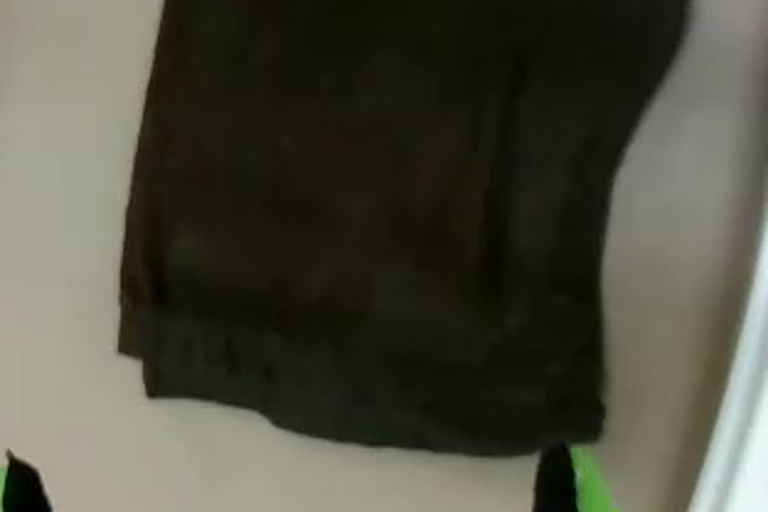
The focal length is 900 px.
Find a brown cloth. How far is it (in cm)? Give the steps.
Location: (390, 119)
Edge pixels: (141, 139), (605, 217)
Size in the image = sqrt((605 - 141)^2 + (217 - 139)^2) = 471 px
Physical size ≈ 15.3 cm
Distance from the camera = focal length * physical size / size in the image = 900 * 15.3 / 471 = 29.2 cm
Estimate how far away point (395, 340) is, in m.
0.270
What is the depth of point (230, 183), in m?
0.292
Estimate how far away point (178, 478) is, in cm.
31.9
